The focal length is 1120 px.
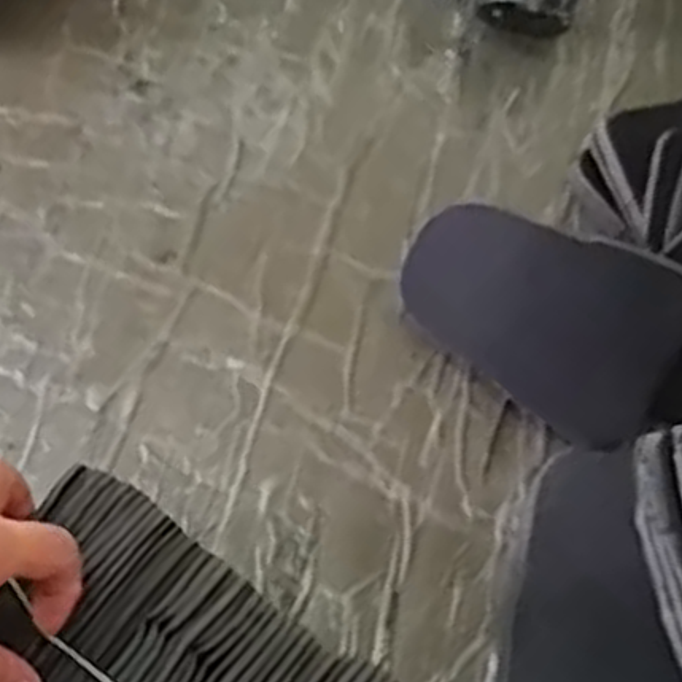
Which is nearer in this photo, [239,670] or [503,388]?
[239,670]

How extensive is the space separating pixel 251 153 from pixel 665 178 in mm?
222

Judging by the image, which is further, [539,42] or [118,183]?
[539,42]

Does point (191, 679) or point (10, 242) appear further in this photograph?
point (10, 242)

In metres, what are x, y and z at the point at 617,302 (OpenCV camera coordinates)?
(0.135, -0.018, 0.569)

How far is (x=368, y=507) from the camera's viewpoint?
56.6cm

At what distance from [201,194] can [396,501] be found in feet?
0.67

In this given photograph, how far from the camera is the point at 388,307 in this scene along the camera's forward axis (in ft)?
2.02

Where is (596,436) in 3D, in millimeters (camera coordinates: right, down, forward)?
(127, 48, 577)

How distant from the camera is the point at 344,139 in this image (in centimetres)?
65.7

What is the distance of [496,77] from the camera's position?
2.240 ft

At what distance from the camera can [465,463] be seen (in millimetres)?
581

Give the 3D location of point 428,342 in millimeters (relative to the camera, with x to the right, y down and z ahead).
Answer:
(46, 1, 608)

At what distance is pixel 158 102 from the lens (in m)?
0.65

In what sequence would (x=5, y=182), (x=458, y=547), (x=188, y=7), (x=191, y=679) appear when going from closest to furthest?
(x=191, y=679) < (x=458, y=547) < (x=5, y=182) < (x=188, y=7)

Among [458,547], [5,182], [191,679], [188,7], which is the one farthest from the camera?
[188,7]

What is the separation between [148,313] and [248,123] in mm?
134

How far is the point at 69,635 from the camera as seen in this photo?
0.44m

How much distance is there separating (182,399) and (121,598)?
0.15 m

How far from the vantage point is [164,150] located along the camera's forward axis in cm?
63.9

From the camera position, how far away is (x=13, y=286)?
23.44 inches

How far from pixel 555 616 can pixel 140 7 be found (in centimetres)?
42.6

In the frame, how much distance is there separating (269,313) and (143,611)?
7.95 inches
